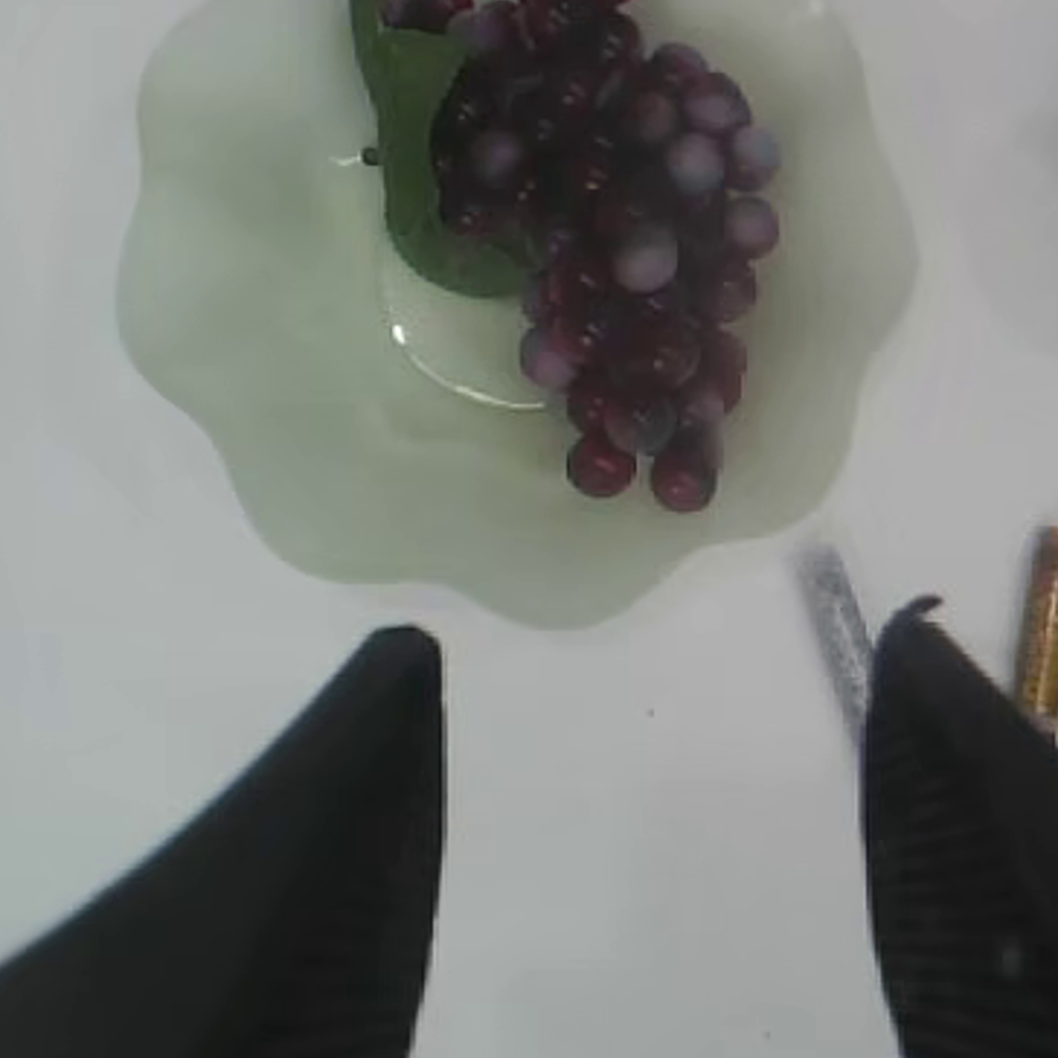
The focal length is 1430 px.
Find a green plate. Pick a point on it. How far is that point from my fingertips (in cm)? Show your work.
Where the fingertips would meet: pixel (658, 728), depth ≈ 12.0 cm
Green plate: pixel (222, 338), depth ≈ 39.8 cm
Forward = object depth - fingertip depth = 39.8 - 12.0 = 27.8 cm
Right of the fingertips ≈ -11.6 cm
Down from the fingertips ≈ -3.5 cm
Distance = √(forward² + right² + down²) = √(27.8² + (-11.6)² + (-3.5)²) = 30.3 cm
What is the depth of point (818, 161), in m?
0.411
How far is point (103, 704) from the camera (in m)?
0.415
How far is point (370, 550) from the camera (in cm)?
37.5
